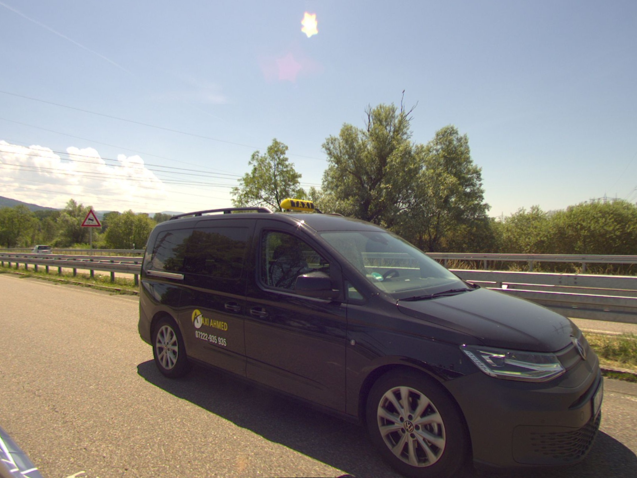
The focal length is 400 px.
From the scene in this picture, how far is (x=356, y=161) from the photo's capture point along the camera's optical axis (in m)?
33.6

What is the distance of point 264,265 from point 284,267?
1.15 ft

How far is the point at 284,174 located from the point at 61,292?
3201 cm

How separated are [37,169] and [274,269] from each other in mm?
45378

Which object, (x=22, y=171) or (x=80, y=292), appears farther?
(x=22, y=171)

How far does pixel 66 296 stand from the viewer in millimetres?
11575

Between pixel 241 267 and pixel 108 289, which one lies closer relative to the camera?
pixel 241 267

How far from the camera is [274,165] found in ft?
134

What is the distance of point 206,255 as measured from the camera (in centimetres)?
571

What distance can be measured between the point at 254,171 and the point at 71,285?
26386mm

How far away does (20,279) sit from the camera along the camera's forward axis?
17758 mm

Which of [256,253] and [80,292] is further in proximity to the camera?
[80,292]

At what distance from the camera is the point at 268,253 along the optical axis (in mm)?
5654

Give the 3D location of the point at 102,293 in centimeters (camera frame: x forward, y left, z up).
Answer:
(1247, 689, -168)

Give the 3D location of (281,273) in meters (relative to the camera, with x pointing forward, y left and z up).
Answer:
(5.19, 0.50, -0.44)

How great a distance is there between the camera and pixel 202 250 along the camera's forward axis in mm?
5840

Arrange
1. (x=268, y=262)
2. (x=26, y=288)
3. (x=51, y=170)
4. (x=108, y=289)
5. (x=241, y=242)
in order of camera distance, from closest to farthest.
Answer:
(x=268, y=262) → (x=241, y=242) → (x=108, y=289) → (x=26, y=288) → (x=51, y=170)

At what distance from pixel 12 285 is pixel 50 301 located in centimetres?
678

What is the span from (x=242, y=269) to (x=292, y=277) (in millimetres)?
951

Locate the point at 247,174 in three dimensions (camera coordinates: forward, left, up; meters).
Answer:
(39.56, 7.18, 6.28)

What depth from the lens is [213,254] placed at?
5843 millimetres

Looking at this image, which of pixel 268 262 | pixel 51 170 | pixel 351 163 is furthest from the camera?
pixel 51 170

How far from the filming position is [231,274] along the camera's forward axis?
19.0 feet
